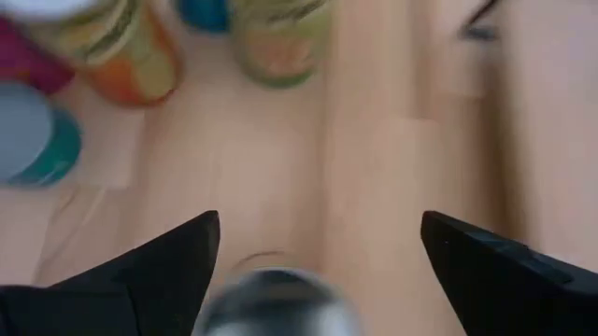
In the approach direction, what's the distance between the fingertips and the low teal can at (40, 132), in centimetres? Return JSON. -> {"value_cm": 8.4}
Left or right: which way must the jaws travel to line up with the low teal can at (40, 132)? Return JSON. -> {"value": "left"}
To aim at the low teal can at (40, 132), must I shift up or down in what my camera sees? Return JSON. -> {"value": "up"}
